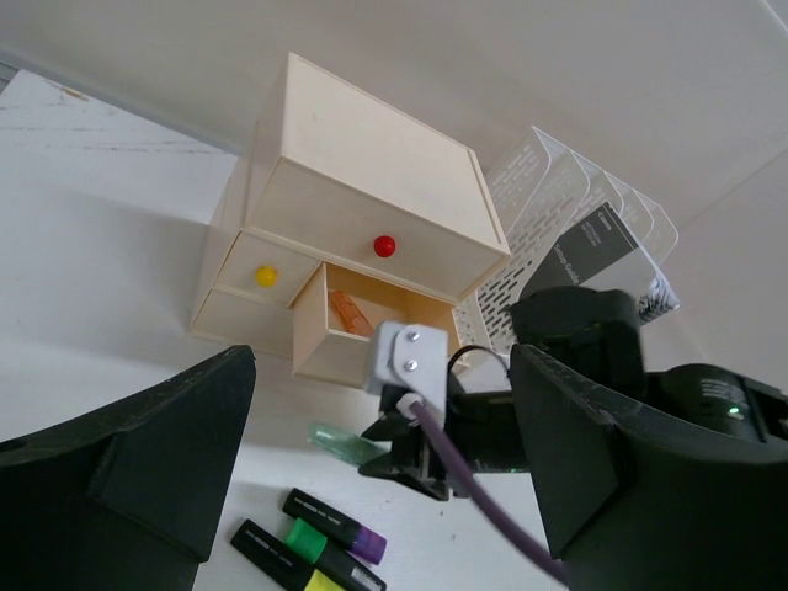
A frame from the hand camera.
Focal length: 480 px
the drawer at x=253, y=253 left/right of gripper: left
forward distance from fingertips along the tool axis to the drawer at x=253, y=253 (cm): 20.9
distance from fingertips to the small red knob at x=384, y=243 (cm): 26.9
